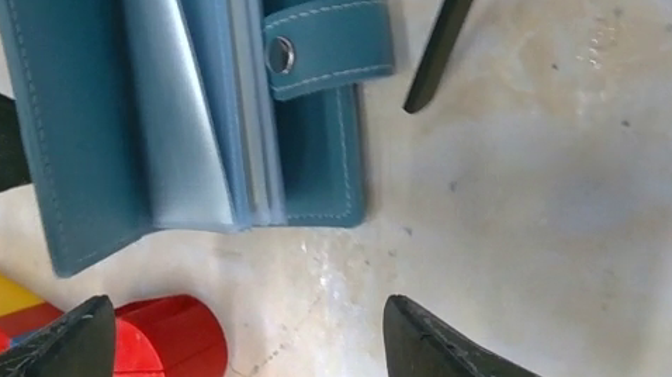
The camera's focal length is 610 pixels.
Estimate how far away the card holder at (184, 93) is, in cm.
15.8
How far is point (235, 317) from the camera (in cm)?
22.0
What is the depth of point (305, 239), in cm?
19.5
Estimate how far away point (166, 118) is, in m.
0.180
